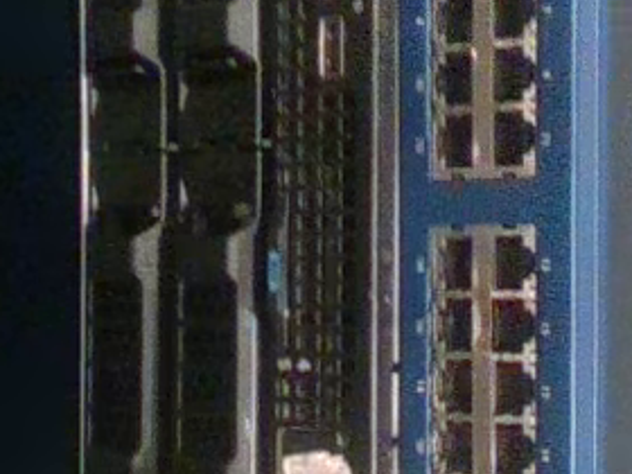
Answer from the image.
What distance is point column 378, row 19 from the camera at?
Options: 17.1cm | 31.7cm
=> 31.7cm
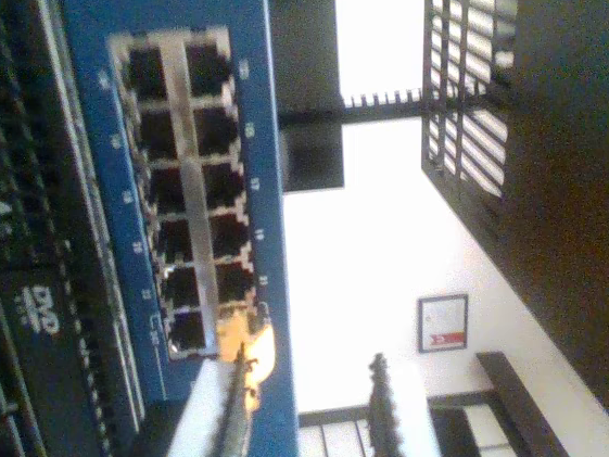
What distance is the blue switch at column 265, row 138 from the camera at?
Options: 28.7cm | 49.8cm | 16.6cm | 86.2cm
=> 16.6cm
